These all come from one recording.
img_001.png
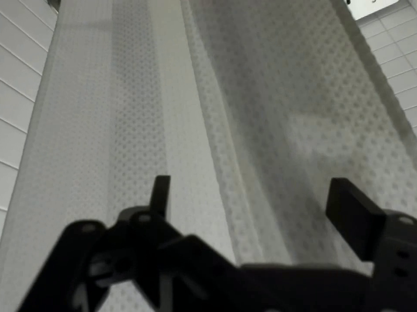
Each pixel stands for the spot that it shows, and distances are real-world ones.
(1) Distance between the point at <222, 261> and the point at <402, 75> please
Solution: 1.356 m.
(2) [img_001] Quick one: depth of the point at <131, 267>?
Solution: 0.113 m.
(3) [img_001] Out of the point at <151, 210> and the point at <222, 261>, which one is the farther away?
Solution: The point at <151, 210>.
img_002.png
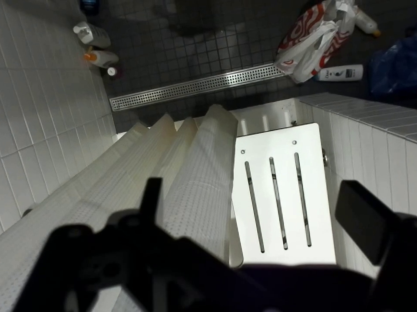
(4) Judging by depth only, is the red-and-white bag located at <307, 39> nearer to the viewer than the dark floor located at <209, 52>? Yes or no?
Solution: Yes.
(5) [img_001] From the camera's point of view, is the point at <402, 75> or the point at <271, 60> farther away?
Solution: The point at <402, 75>.
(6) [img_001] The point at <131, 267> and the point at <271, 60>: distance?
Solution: 0.157 m.
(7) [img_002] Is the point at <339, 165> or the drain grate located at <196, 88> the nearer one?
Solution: The point at <339, 165>.
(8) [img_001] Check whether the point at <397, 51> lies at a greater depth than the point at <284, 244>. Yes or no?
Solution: Yes.
